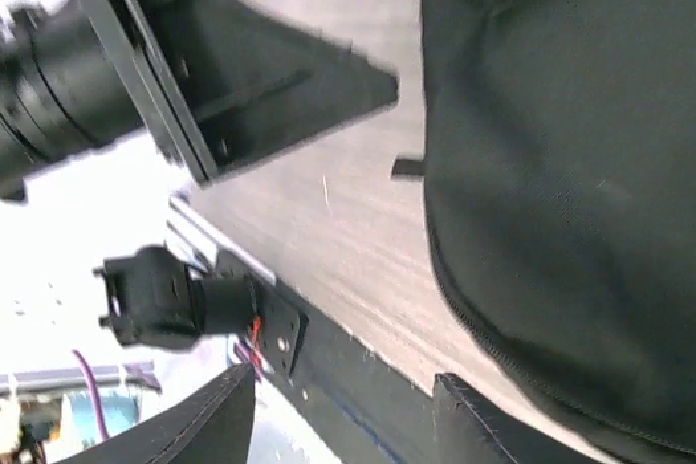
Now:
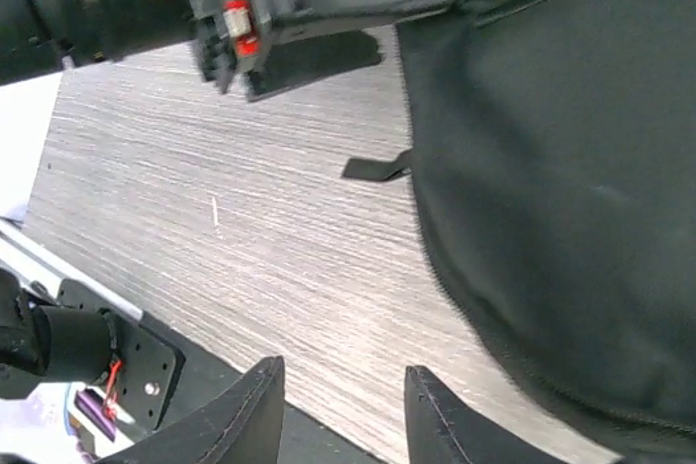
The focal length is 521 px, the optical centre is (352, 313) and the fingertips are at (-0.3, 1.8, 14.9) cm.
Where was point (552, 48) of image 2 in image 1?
[559, 38]
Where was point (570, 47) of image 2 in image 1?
[577, 36]
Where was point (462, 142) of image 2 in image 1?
[470, 142]
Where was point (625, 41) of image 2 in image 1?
[629, 32]
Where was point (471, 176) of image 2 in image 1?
[477, 179]
